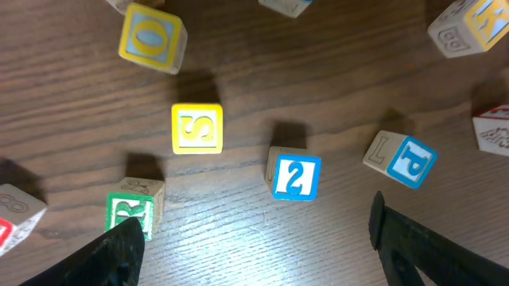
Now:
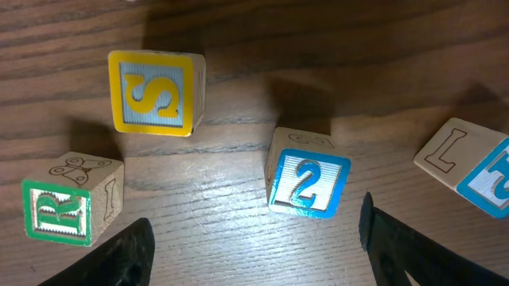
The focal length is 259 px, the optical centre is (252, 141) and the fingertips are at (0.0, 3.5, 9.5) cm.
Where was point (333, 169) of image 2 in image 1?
[311, 166]
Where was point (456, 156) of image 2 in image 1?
[384, 152]
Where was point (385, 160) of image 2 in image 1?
[344, 163]
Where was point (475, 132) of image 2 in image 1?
[392, 136]
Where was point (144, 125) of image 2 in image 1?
[192, 148]
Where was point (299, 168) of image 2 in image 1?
[290, 167]
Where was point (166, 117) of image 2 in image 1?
[206, 142]
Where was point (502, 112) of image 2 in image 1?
[409, 124]
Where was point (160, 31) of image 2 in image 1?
[189, 91]
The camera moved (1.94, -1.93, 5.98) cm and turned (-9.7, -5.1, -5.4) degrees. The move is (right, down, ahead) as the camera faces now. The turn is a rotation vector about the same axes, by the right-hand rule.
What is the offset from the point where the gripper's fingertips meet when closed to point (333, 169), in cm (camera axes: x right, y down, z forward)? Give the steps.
In image 1: (311, 166)
Lens distortion: small
Corrected for the turn = (311, 166) rotated by (9.7, 5.1, 5.4) degrees = (335, 129)
Shift in y = 129 - 169 = -40 px
Pixels from centre = 129 - 141 = -12 px
Depth = (focal length × move down - pixels from centre × move ahead) / shift = (259 × (-1.93) - (-12) × 5.98) / (-40) = (-499.87 - (-71.76)) / (-40) = -428.11 / (-40) = 10.7 cm
Right of the camera = (x - centre x) × depth / focal length = (333 - 252) × 10.7 / 259 = 3.3 cm
Down from the camera = (y - centre y) × depth / focal length = (169 - 141) × 10.7 / 259 = 1.2 cm
Offset = (right, down, depth) - fingertips = (3.3, 1.2, 10.7) - (0.0, 3.5, 9.5) = (3.3, -2.3, 1.2) cm
Would closing now pinch that exact spot? no
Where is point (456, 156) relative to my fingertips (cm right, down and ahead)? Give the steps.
In image 1: (384, 152)
Lens distortion: small
Corrected for the turn = (384, 152) rotated by (9.7, 5.1, 5.4) degrees = (415, 122)
Shift in x = 415 - 456 = -41 px
Pixels from centre = 415 - 252 = 163 px
Depth = (focal length × move right - pixels from centre × move ahead) / shift = (259 × 1.94 - 163 × 5.98) / (-41) = (502.46 - 974.74) / (-41) = -472.28 / (-41) = 11.5 cm
Right of the camera ≈ 9.2 cm
Down from the camera ≈ 0.6 cm
Offset = (right, down, depth) - fingertips = (9.2, 0.6, 11.5) - (0.0, 3.5, 9.5) = (9.2, -2.9, 2.0) cm
Would closing now pinch that exact spot? no
